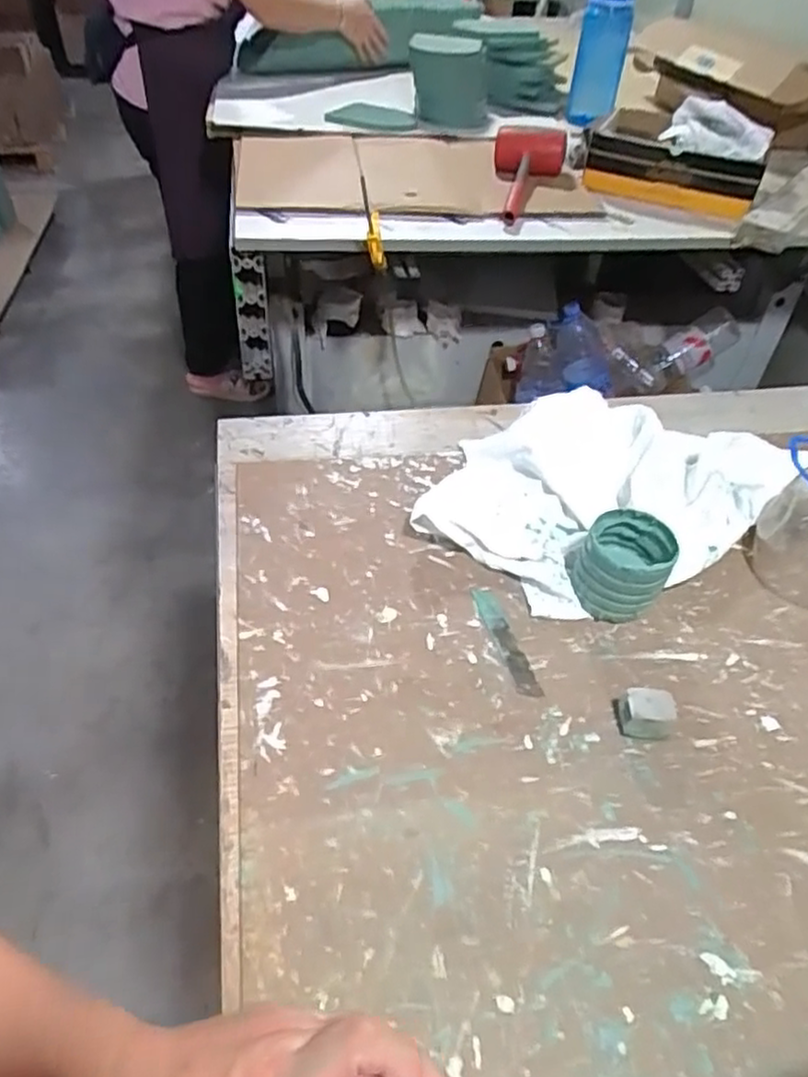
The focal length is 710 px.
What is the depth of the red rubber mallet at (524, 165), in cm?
120.4
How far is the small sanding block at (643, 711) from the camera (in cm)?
46.4
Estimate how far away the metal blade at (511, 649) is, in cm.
51.9
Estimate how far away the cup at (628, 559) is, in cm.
53.9
